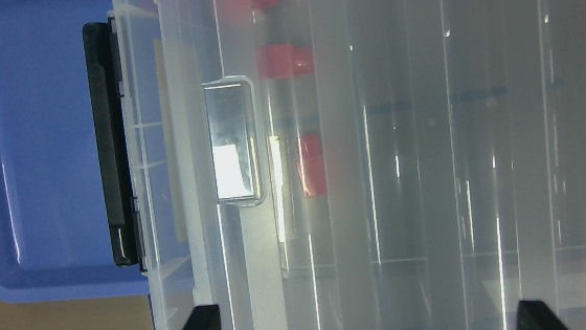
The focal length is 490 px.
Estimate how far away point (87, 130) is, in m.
0.496
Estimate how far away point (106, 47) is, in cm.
33.9
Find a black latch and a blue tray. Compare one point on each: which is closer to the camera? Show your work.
Black latch: at (100, 45), depth ≈ 34.0 cm
Blue tray: at (49, 232), depth ≈ 50.9 cm
Compare the depths: 34.0 < 50.9
Answer: black latch
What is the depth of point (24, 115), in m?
0.498
